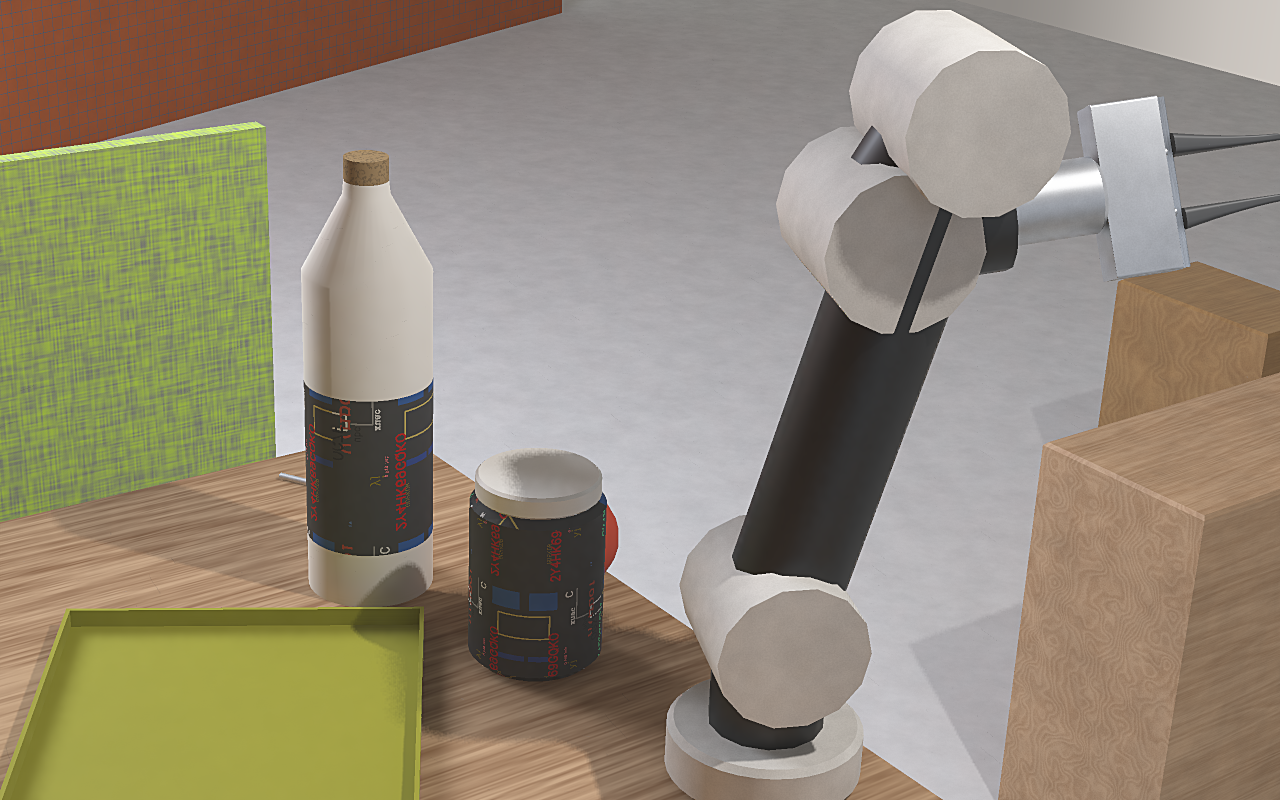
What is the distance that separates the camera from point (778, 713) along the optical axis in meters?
1.17

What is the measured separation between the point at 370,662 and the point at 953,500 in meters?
2.00

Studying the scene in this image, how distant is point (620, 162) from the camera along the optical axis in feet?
16.17

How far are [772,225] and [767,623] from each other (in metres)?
3.41

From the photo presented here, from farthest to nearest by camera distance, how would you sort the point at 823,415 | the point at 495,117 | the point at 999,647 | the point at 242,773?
the point at 495,117 → the point at 999,647 → the point at 242,773 → the point at 823,415

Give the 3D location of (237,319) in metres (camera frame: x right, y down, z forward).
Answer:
(-0.369, -0.074, 1.865)

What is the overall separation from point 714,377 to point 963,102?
261.4 cm

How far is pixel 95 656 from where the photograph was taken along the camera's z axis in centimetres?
133.2

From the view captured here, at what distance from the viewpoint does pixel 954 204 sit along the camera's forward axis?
3.518 feet

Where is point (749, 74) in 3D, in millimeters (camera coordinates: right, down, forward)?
(313, -930, 5823)

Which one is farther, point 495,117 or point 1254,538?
point 495,117

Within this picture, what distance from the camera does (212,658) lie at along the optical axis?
4.382ft

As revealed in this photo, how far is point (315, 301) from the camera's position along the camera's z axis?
4.397 feet

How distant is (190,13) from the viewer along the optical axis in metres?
5.08

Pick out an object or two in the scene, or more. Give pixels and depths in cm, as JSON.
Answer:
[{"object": "jar", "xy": [536, 564], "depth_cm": 129.1}]

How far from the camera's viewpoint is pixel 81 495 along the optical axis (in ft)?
6.00

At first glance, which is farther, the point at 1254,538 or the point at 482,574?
the point at 1254,538

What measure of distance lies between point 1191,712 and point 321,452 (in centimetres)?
118.6
